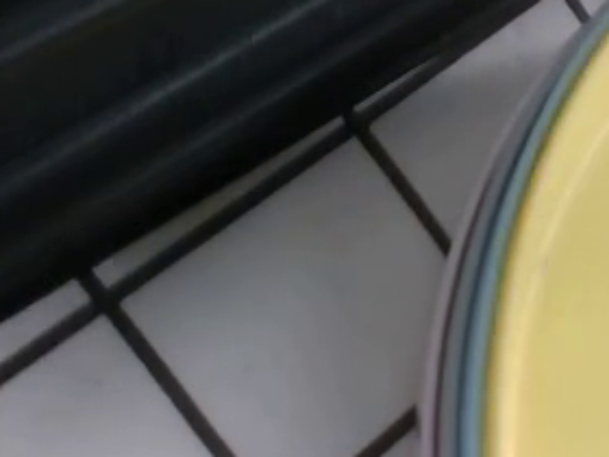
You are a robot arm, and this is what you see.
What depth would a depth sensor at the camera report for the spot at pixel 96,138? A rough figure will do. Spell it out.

Eighteen centimetres

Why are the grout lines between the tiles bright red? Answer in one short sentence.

The grout lines are not red; they are dark, nearly black.

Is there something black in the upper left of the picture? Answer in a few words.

Yes, there is.

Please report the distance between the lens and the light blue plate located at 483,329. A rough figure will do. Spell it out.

Sixteen centimetres

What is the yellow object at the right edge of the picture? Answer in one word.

Plate

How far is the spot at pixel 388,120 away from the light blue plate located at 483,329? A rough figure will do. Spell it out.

Six centimetres

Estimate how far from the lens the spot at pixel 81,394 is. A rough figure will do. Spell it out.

Eighteen centimetres

